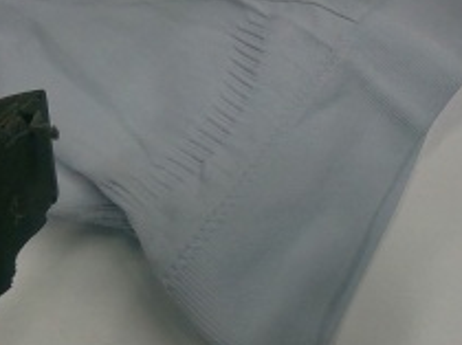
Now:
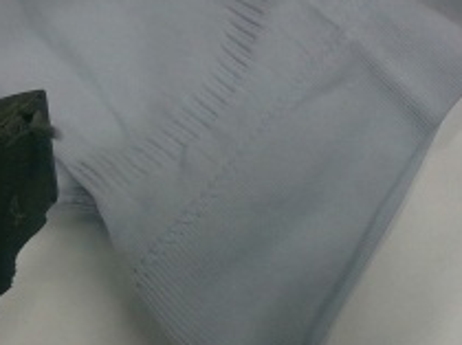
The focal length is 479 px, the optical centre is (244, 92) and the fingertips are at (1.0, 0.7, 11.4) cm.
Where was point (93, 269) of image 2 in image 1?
[120, 278]
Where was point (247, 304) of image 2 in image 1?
[268, 300]
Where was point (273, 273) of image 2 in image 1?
[288, 272]
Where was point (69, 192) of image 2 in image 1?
[99, 208]
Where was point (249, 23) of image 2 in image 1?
[251, 48]
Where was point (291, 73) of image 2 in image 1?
[292, 92]
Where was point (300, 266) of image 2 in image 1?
[311, 265]
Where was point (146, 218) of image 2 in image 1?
[173, 228]
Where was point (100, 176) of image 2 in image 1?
[129, 192]
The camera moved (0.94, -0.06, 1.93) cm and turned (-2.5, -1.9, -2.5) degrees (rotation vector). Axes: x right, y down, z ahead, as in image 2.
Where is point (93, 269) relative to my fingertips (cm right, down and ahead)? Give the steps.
In image 1: (120, 278)
Lens distortion: small
Corrected for the turn = (120, 278) rotated by (2.5, 1.9, 2.5) degrees = (131, 248)
Shift in x = 131 - 93 = 38 px
Pixels from centre = 131 - 244 = -113 px
Depth = (focal length * move right - pixels from centre * move ahead) / shift = (479 * 0.94 - (-113) * 1.93) / 38 = (450.26 - (-218.09)) / 38 = 668.35 / 38 = 17.6 cm
Right of the camera = (x - centre x) * depth / focal length = (93 - 244) * 17.6 / 479 = -5.5 cm
Down from the camera = (y - centre y) * depth / focal length = (269 - 92) * 17.6 / 479 = 6.5 cm
Offset = (right, down, depth) - fingertips = (-5.5, 6.5, 17.6) - (1.0, 0.7, 11.4) = (-6.5, 5.8, 6.2) cm
Is that point where the fingertips would close? no
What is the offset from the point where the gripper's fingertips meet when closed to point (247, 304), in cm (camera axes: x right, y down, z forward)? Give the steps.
In image 1: (268, 300)
Lens distortion: small
Corrected for the turn = (268, 300) rotated by (2.5, 1.9, 2.5) degrees = (275, 277)
Shift in x = 275 - 247 = 28 px
Pixels from centre = 275 - 244 = 31 px
Depth = (focal length * move right - pixels from centre * move ahead) / shift = (479 * 0.94 - 31 * 1.93) / 28 = (450.26 - 59.83) / 28 = 390.43 / 28 = 13.9 cm
Right of the camera = (x - centre x) * depth / focal length = (247 - 244) * 13.9 / 479 = 0.1 cm
Down from the camera = (y - centre y) * depth / focal length = (304 - 92) * 13.9 / 479 = 6.2 cm
Offset = (right, down, depth) - fingertips = (0.1, 6.2, 13.9) - (1.0, 0.7, 11.4) = (-0.9, 5.5, 2.5) cm
Is that point where the fingertips would close? no
